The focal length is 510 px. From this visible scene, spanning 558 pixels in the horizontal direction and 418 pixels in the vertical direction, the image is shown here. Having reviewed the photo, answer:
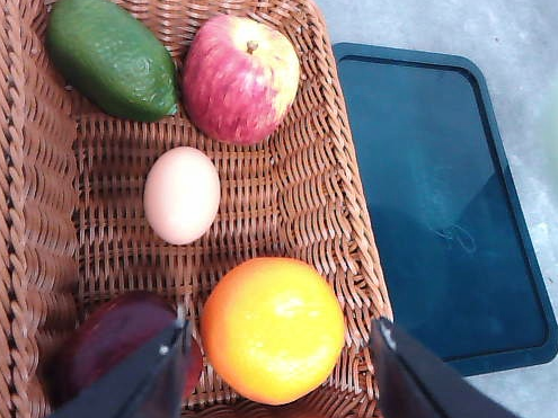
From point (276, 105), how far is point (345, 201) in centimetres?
7.2

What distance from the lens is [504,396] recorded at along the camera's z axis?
1.227ft

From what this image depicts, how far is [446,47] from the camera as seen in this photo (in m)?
0.48

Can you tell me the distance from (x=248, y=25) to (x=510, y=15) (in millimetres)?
347

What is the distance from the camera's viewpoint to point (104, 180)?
1.027 feet

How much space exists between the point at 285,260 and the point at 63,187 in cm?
13.1

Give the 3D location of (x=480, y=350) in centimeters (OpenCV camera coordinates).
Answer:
(14.9, 10.5, 37.6)

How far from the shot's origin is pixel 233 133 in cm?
31.7

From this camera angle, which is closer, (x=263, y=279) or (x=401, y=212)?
(x=263, y=279)

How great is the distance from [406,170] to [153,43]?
0.710 ft

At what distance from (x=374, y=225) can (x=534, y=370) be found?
16.7 centimetres

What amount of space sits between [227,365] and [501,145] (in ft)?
1.06

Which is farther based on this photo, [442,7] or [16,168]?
[442,7]

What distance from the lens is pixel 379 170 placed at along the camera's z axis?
0.40 metres

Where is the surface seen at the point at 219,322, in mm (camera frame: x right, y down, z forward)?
(-30, 58, 262)

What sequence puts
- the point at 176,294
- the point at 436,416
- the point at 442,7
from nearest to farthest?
the point at 436,416
the point at 176,294
the point at 442,7

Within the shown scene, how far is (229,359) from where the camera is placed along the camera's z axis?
256mm

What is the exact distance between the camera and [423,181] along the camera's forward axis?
411mm

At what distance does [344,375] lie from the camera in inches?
11.56

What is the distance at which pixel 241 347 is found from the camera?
254 millimetres

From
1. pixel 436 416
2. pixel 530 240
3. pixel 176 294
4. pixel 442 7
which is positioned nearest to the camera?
pixel 436 416

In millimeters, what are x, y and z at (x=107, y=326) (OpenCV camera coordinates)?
(-78, 53, 234)
